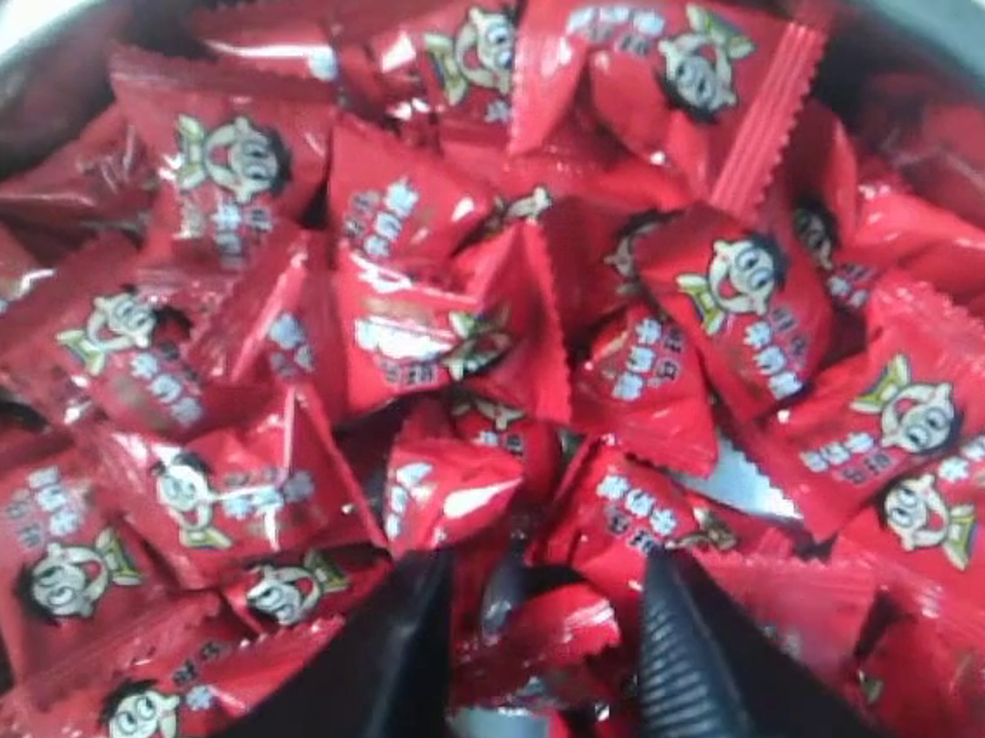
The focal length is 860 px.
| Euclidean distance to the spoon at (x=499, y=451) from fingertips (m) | Not in frame. |
| crumpled candy position in the image | (x=549, y=613) |
